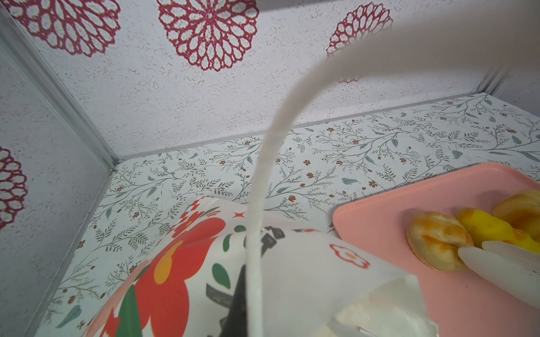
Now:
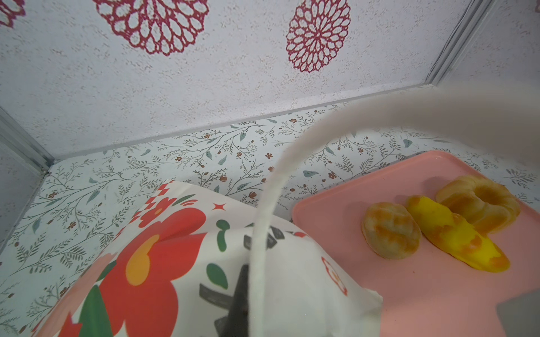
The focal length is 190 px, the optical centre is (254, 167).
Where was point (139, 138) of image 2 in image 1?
[187, 143]
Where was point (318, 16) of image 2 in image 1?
[359, 30]
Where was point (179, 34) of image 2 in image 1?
[229, 53]
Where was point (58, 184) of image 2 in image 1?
[124, 180]
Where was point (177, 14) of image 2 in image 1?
[230, 35]
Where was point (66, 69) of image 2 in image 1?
[137, 84]
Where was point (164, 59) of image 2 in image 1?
[215, 74]
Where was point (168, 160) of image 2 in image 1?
[213, 163]
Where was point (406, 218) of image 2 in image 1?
[458, 229]
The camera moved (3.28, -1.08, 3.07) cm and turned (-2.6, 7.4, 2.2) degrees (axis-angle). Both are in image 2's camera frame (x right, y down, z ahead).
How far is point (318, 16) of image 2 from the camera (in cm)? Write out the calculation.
Same point in image 1: (359, 30)
Lens distortion: small, but non-square pixels can throw off triangulation
Estimated depth ≈ 44.8 cm
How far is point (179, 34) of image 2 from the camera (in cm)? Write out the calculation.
Same point in image 1: (229, 53)
Lens distortion: small, but non-square pixels can throw off triangulation
Estimated depth ≈ 40.1 cm
